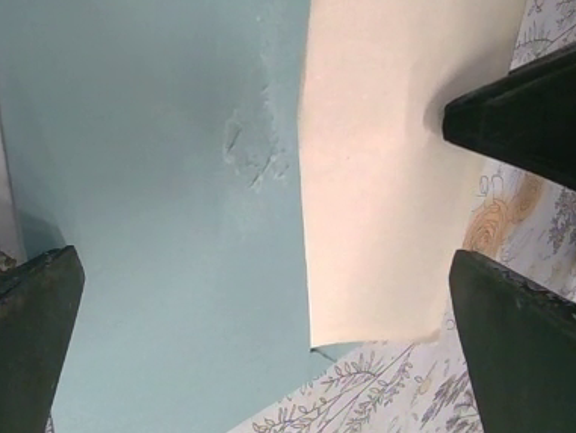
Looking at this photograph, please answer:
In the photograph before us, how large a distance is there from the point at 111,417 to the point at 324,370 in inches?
3.78

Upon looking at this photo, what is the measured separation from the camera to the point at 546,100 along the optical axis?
18.5cm

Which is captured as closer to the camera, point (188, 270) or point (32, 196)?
point (32, 196)

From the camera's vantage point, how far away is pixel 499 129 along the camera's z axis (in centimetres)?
19.3

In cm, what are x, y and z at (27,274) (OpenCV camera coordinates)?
(-5.0, 1.1, 12.2)

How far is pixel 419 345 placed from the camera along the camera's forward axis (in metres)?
0.308

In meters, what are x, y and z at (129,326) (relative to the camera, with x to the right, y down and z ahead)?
(-0.043, 0.029, 0.174)

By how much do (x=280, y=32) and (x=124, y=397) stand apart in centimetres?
10.9

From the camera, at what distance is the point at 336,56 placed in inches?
7.42

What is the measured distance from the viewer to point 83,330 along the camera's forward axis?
0.537 ft

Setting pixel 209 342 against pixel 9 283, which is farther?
pixel 209 342

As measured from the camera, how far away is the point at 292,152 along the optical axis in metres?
0.194

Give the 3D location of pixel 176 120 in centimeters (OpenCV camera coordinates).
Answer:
(-2.8, -2.4, 15.9)

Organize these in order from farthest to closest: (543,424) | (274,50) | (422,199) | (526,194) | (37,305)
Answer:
(526,194)
(422,199)
(274,50)
(37,305)
(543,424)

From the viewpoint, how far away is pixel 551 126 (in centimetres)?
18.7

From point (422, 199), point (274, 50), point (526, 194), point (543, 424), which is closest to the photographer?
point (543, 424)

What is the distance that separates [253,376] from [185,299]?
5.1cm

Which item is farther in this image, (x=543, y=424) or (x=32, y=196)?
(x=32, y=196)

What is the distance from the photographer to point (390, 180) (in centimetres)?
22.3

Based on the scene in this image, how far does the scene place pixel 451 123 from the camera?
197 millimetres

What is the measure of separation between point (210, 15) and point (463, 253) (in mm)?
81

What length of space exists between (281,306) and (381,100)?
75 mm
